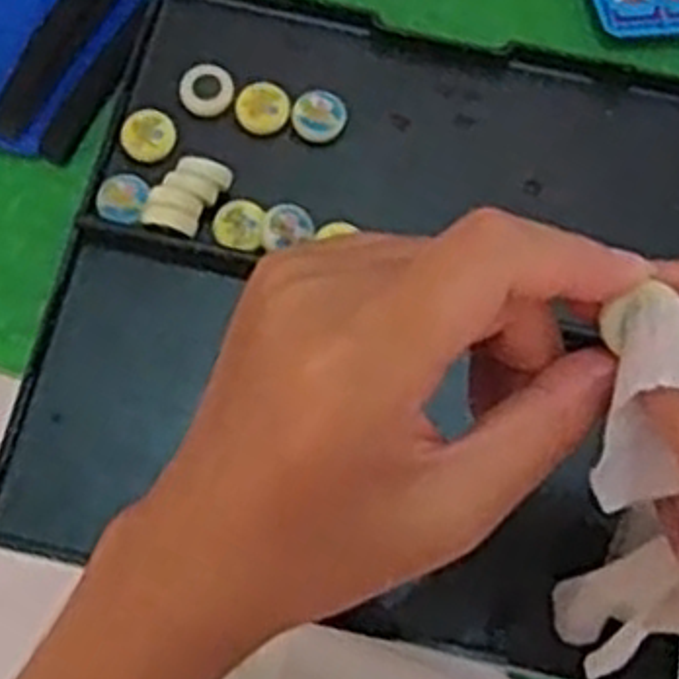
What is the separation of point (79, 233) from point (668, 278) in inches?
7.74

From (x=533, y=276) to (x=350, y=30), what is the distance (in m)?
0.210

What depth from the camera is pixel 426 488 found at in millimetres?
257

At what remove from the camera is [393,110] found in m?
0.415

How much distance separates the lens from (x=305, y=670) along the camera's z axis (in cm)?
49.7

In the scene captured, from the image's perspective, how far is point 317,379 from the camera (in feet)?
0.774

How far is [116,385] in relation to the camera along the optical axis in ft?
1.268

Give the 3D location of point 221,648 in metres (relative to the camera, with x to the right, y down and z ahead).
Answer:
(-0.027, 0.068, 0.288)

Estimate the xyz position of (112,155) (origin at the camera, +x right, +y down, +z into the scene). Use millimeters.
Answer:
(-74, -60, 396)

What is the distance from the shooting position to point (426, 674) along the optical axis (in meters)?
0.502

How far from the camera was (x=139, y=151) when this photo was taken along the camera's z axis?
397 mm

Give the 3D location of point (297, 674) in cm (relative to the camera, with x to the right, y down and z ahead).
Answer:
(-1.6, 12.7, 49.6)

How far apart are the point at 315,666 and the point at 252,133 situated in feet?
0.705

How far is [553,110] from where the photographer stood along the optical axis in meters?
0.418

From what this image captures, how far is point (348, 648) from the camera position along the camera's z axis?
0.502 meters
